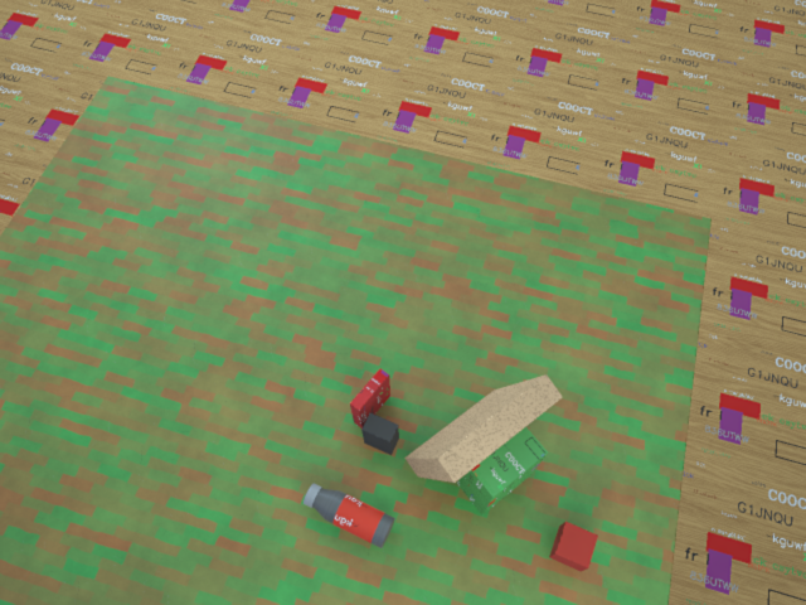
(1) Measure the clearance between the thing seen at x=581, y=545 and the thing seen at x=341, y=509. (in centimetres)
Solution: 21.1 cm
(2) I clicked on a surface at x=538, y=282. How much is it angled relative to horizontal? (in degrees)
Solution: 0 degrees
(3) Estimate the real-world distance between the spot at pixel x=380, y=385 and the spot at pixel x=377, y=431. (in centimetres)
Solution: 6.3 cm
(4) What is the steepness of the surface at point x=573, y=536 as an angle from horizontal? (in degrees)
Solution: 0 degrees
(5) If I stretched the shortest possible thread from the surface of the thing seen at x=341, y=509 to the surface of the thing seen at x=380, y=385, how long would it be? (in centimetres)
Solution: 9.6 cm
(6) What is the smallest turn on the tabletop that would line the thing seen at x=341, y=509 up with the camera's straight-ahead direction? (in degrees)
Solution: 65 degrees
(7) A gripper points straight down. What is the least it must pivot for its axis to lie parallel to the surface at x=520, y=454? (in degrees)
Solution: 90 degrees
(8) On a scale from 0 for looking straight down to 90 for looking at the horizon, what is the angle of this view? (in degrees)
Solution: 27 degrees
